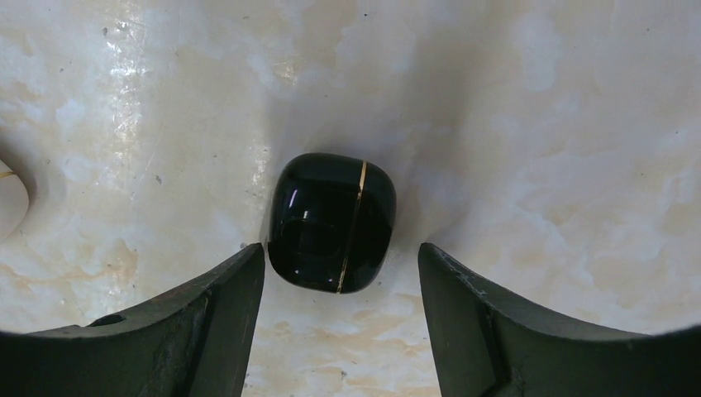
Question: The glossy black gold-rimmed charging case at column 334, row 198 less wide than 4 inches? Reply YES or NO.
Answer: YES

Question: The glossy black gold-rimmed charging case at column 334, row 198 — depth?
Answer: It's about 4.7 inches away.

